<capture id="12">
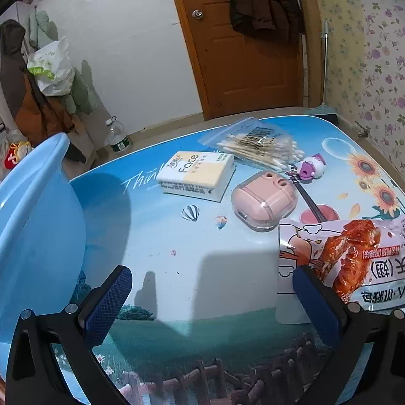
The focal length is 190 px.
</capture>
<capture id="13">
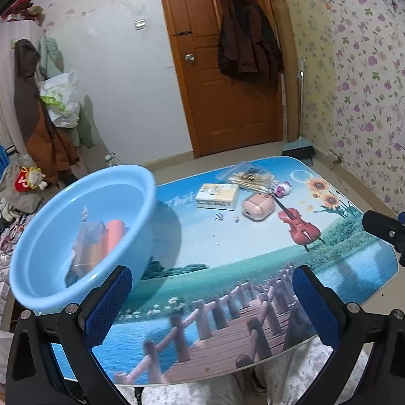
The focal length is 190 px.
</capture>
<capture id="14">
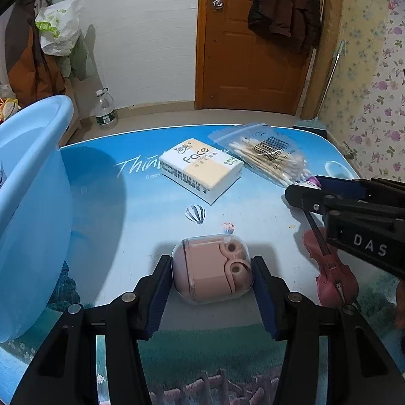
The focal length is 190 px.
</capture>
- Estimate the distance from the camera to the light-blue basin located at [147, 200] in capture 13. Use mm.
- 191 millimetres
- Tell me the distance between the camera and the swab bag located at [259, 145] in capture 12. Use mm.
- 175 millimetres
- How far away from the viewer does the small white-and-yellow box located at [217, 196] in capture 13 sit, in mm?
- 306 millimetres
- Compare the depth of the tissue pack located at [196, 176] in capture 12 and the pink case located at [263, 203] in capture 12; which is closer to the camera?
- The pink case
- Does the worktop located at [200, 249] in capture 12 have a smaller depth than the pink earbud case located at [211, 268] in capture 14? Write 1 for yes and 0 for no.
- 0
